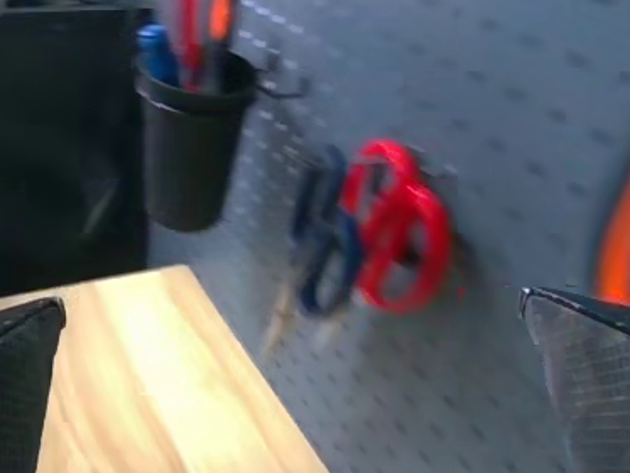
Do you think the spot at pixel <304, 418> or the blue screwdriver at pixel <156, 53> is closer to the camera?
The blue screwdriver at pixel <156, 53>
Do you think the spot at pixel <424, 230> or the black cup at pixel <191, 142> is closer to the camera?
The spot at pixel <424, 230>
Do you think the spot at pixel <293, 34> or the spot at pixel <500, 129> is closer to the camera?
The spot at pixel <500, 129>
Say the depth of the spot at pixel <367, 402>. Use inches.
17.1 inches
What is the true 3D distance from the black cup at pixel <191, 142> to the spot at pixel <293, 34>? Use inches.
3.9 inches
